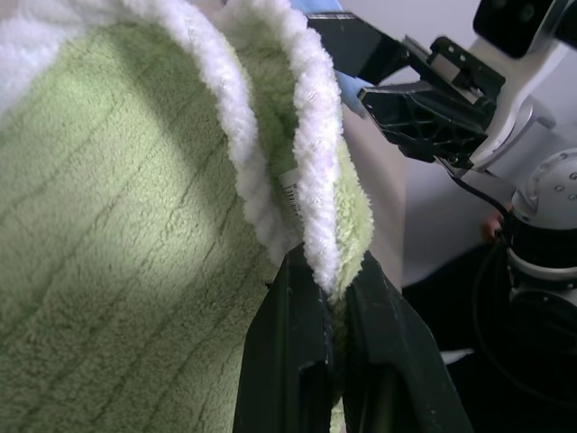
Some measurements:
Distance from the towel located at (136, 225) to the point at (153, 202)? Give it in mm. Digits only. 7
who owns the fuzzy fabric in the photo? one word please unknown
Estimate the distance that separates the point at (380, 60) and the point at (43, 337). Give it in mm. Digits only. 200
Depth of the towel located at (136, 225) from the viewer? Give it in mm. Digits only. 86
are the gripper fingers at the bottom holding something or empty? holding some fabric
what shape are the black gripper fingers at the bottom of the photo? they're long and wedge-like, getting narrower toward the tips.
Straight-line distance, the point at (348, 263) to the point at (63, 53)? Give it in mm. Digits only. 86
